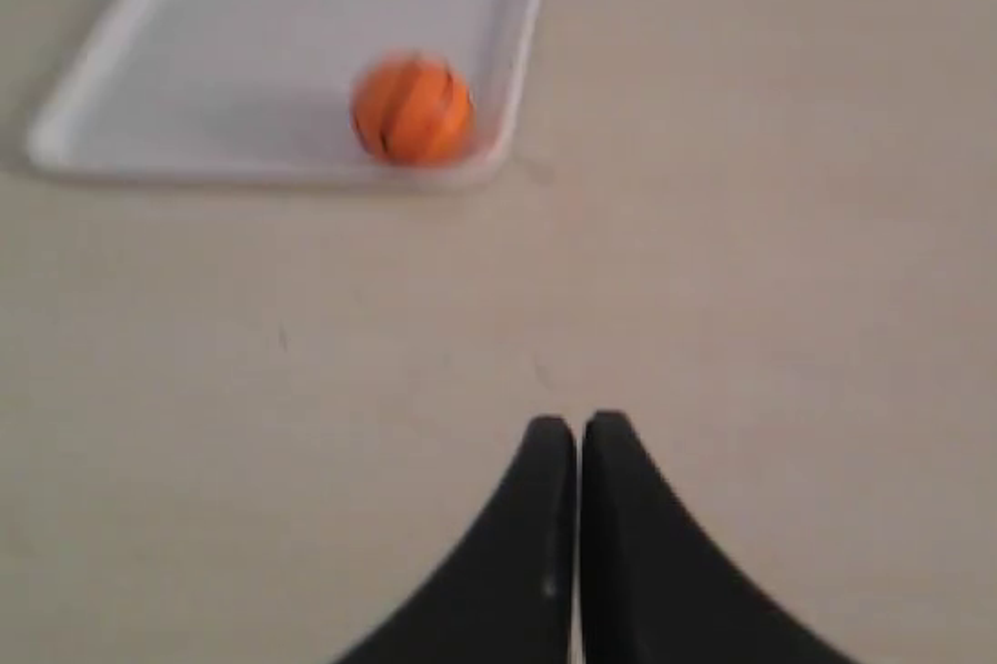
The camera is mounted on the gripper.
tool tip to the orange ball, distance please
(in centimeters) Answer: 33.5 centimetres
